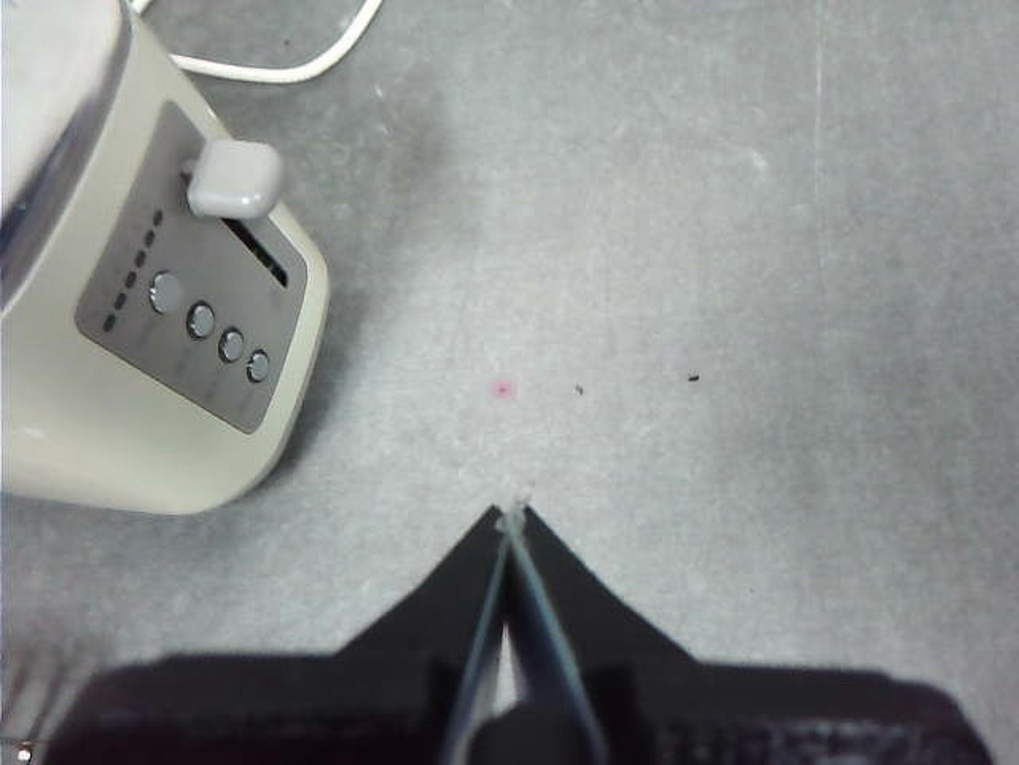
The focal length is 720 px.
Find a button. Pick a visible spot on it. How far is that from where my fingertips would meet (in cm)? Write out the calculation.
Where the fingertips would meet: pixel (521, 518), depth ≈ 13.4 cm
Button: pixel (166, 294), depth ≈ 23.5 cm
Forward = object depth - fingertip depth = 23.5 - 13.4 = 10.1 cm
Right of the fingertips ≈ -11.6 cm
Down from the fingertips ≈ -5.4 cm
Distance = √(forward² + right² + down²) = √(10.1² + (-11.6)² + (-5.4)²) = 16.3 cm
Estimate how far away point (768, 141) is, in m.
0.37
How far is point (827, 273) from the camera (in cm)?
34.0
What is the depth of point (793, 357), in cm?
32.8
